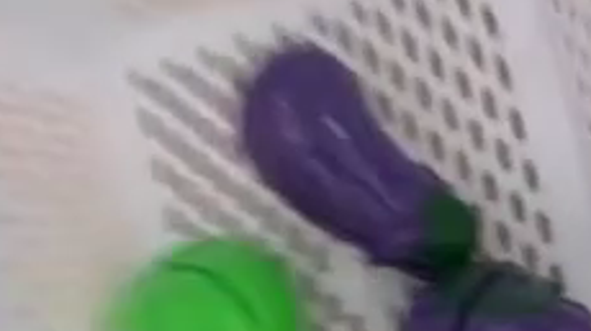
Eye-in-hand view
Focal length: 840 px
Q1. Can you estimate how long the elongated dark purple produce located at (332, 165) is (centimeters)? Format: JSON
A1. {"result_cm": 6.3}

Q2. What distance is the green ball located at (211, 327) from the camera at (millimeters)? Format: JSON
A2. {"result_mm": 181}

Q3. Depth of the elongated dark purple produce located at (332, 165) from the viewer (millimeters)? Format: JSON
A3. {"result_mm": 180}

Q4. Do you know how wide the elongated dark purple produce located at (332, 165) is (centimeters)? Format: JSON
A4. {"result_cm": 2.6}

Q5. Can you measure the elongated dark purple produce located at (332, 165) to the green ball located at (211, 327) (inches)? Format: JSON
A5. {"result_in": 1.7}

